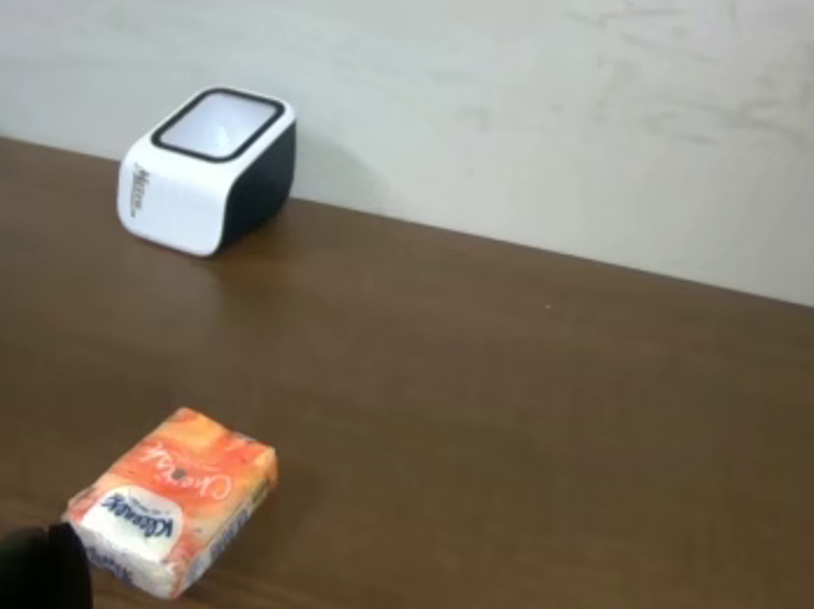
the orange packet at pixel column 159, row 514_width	7 cm
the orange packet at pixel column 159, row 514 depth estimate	29 cm
